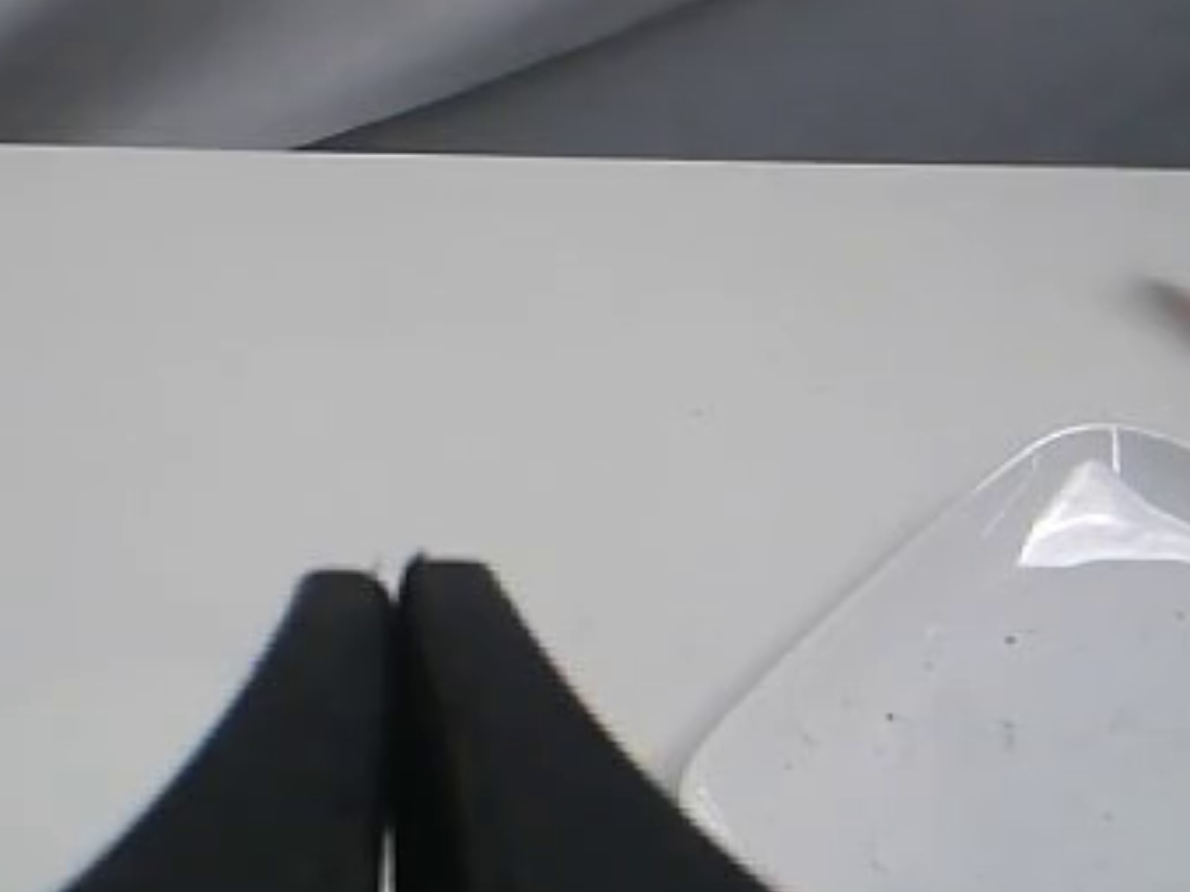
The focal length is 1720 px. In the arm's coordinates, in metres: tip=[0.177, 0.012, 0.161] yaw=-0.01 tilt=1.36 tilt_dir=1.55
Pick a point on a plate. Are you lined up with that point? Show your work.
Plate: pixel (915, 732)
Spot straight below the gripper: below the image
Error right in the image ≈ 0.130 m
Error up in the image ≈ 0.200 m
Image right, in the arm's axes = (cos(yaw), sin(yaw)) = (cos(-0.01), sin(-0.01)) = (1.000, -0.010)
Image up, in the arm's axes = (-sin(yaw), cos(yaw)) = (0.010, 1.000)
Move = error right × image right + error up × image up = 0.130 × (1.000, -0.010) + 0.200 × (0.010, 1.000) = (0.132, 0.199) m
Target = tip + move = (0.177, 0.012) + (0.132, 0.199) = (0.309, 0.211) m
Distance to move = √(0.132² + 0.199²) = 0.239 m
Lined up (within 0.02 m)? 0.239 ≥ 0.02, so no
